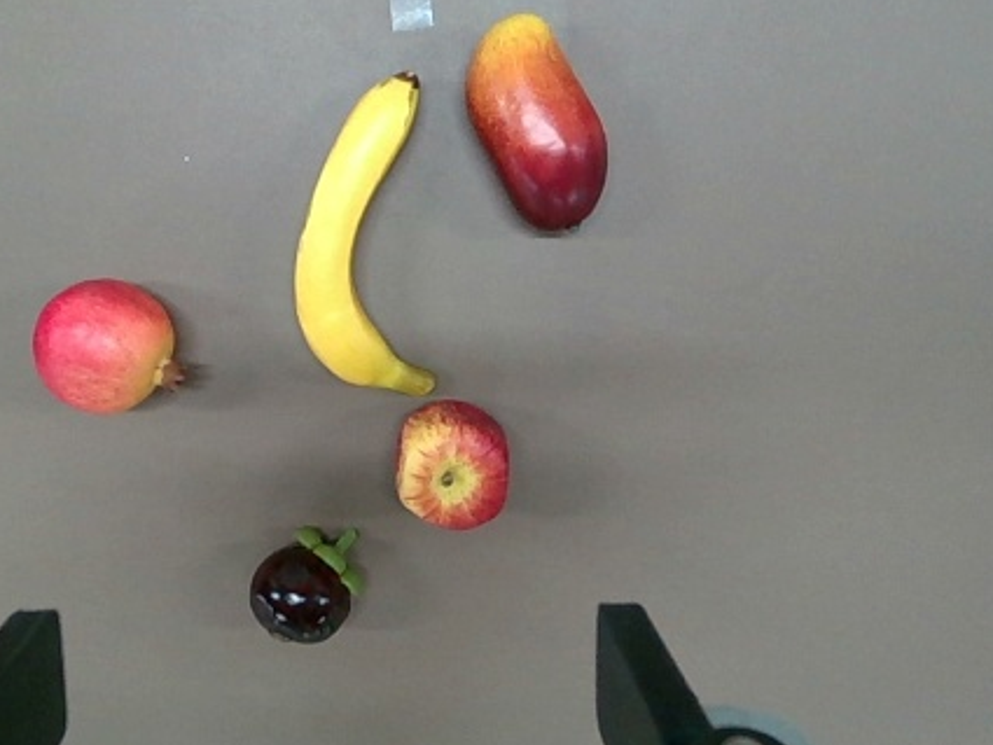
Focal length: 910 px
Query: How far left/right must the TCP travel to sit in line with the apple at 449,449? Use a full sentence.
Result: The side-to-side move that centers the gripper on the apple at 449,449 is 42 mm right.
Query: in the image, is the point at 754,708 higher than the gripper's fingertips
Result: No.
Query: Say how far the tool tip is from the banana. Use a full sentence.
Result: The distance from the fingertips to the banana is 365 mm.
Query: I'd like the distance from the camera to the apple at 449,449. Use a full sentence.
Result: Measured from the camera, the apple at 449,449 is 510 mm away.
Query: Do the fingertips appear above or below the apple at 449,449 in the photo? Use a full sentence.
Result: In the photo, the fingertips are below the apple at 449,449.
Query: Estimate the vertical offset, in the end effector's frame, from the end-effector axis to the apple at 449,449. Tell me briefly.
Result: The gripper should go 60 mm down.
